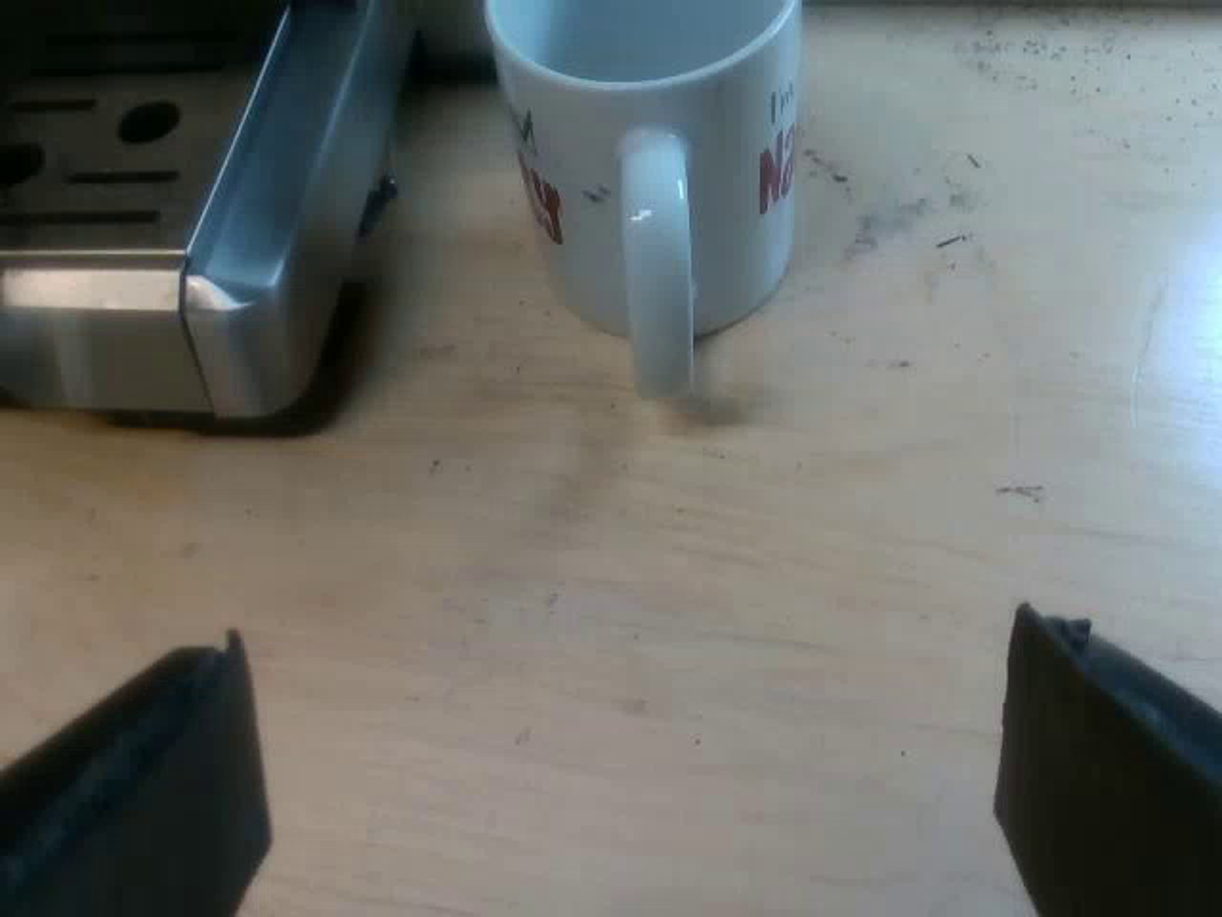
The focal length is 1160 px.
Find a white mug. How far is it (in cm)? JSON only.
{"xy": [655, 106], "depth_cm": 28.4}
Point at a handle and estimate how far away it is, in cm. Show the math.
Position in the image: (659, 285)
Edges: (651, 128), (665, 395)
Apparent span = √((665 − 651)² + (395 − 128)²) = 267 px
True span ≈ 6.9 cm
Distance from the camera = focal length × true span / apparent span = 1160 × 6.9 / 267 = 30.0 cm
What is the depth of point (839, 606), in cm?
30.5
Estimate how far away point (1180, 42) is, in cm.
41.3
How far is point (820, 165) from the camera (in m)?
0.40
